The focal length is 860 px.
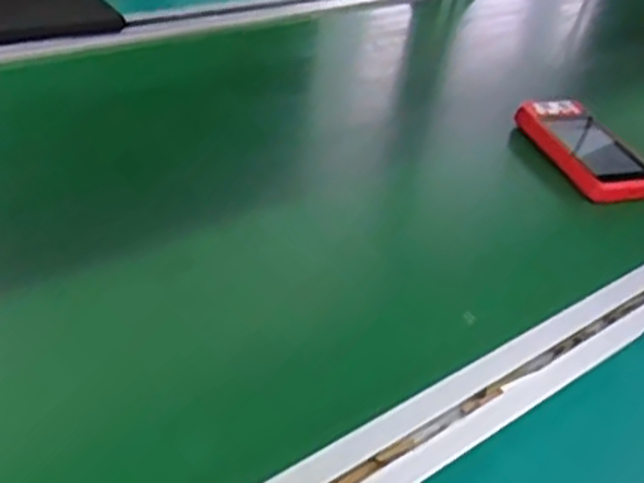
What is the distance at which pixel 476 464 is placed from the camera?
44.1cm

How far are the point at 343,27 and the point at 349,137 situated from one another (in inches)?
4.74

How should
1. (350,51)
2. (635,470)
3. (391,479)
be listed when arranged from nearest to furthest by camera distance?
(391,479), (635,470), (350,51)

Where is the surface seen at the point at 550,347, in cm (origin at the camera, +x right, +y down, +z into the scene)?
(13.3, 6.2, 50.0)

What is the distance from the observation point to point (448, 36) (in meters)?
0.96

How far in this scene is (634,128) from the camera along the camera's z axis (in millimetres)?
970

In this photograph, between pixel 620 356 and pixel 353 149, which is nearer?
pixel 620 356

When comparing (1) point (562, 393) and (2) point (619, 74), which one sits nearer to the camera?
(1) point (562, 393)

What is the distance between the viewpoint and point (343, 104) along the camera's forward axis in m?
0.95

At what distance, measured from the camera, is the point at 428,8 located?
95.2 cm

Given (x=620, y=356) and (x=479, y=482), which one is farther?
(x=620, y=356)

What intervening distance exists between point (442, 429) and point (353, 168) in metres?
0.56

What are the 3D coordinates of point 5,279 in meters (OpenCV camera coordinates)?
(-0.260, 0.031, 0.718)

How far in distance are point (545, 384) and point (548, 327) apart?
43mm

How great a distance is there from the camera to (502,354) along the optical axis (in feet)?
1.59

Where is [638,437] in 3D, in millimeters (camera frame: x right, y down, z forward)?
(192, 119, 517)

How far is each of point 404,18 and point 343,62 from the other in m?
0.08

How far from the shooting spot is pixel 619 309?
0.54 meters

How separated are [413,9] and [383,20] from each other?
3.9 centimetres

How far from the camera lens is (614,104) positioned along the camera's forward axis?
972 millimetres

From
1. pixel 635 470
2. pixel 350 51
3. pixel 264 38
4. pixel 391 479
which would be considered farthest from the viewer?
pixel 350 51

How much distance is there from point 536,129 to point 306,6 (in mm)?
255

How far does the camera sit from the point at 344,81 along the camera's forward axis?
0.94 metres
